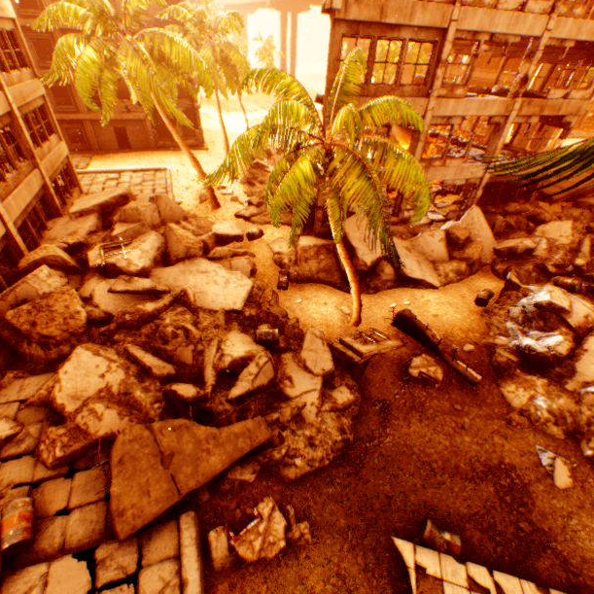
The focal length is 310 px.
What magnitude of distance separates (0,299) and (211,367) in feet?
23.1

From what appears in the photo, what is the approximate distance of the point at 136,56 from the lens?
14411 mm

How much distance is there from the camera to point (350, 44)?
62.0m

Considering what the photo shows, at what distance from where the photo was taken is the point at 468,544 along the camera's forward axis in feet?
25.1

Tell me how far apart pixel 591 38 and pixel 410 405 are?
61.7ft

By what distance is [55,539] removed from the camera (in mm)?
6781

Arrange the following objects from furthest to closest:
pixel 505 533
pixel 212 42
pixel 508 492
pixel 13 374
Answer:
pixel 212 42 → pixel 13 374 → pixel 508 492 → pixel 505 533

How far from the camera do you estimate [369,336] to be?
12059 millimetres

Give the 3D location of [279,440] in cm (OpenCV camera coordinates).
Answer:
(-50, 412, 889)

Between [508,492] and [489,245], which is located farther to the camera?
[489,245]

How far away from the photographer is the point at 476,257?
15607 millimetres

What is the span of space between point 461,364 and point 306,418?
6.01 metres

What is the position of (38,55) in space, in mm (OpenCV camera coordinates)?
(-20720, -19303, 25050)

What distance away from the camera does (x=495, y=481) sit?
861cm

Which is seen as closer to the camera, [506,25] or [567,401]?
[567,401]

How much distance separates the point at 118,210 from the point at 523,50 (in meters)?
26.3

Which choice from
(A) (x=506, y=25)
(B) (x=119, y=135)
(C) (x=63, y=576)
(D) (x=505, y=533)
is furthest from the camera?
(B) (x=119, y=135)

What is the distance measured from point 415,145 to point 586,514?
48.3 ft

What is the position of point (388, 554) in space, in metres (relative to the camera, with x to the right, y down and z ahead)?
(2.18, 6.14, 7.38)

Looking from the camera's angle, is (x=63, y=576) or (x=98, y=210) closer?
(x=63, y=576)

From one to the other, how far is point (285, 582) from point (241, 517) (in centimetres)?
156

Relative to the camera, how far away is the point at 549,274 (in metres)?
15.0

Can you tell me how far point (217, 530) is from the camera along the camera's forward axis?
21.7 ft
